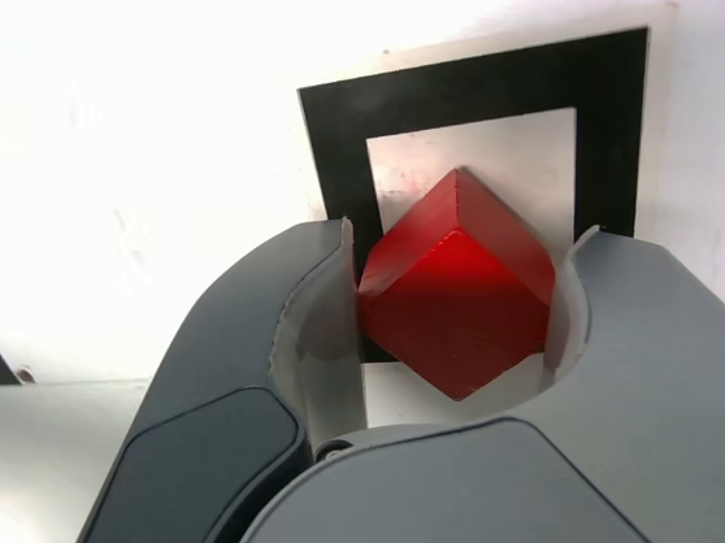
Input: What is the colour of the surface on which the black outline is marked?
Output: White
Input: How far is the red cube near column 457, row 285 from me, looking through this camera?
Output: 12.2 cm.
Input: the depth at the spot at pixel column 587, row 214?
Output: 16.1 cm.
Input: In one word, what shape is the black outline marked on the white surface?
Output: Square
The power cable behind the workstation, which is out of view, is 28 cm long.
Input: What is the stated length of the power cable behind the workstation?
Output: 28 cm
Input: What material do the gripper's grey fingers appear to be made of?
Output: Plastic
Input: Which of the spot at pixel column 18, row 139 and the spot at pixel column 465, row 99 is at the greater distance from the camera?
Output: The spot at pixel column 18, row 139.
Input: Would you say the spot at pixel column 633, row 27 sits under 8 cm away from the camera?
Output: No.
